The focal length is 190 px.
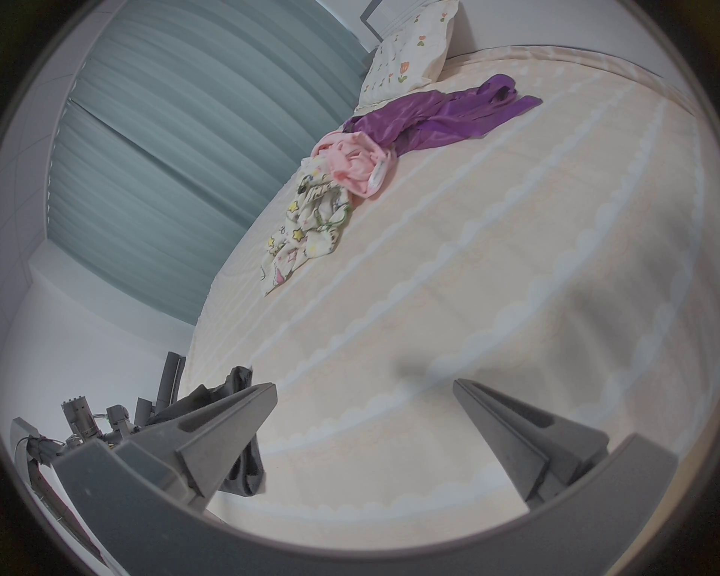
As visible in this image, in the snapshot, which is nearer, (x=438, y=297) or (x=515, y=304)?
(x=515, y=304)

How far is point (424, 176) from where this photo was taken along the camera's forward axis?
23.0 cm

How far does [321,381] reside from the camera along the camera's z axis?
18.9cm

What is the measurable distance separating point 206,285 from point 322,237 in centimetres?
218.8

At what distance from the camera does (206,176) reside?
112.3 cm

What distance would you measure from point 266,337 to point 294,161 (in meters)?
1.452

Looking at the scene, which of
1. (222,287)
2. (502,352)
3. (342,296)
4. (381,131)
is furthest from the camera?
(222,287)

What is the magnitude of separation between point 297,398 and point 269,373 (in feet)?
0.279

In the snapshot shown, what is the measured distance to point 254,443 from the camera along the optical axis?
0.209m

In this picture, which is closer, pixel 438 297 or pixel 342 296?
pixel 438 297

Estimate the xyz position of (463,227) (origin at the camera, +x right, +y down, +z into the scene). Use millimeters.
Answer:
(95, -55, 160)

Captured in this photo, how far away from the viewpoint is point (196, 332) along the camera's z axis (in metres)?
0.998

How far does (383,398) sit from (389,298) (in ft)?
0.287

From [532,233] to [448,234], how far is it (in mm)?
73

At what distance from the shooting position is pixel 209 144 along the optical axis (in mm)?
978

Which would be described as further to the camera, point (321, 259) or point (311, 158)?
point (311, 158)

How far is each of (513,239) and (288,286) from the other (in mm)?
321

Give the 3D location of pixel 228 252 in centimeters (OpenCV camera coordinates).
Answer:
(-124.0, -34.1, 161.7)

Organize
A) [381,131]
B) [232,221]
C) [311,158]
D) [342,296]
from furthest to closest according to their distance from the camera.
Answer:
[232,221] → [311,158] → [381,131] → [342,296]

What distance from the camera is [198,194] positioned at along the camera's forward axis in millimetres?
1183

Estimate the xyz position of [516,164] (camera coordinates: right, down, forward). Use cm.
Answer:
(16.1, -12.6, 14.3)

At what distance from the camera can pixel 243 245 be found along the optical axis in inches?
40.02

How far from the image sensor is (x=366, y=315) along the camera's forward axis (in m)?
0.190
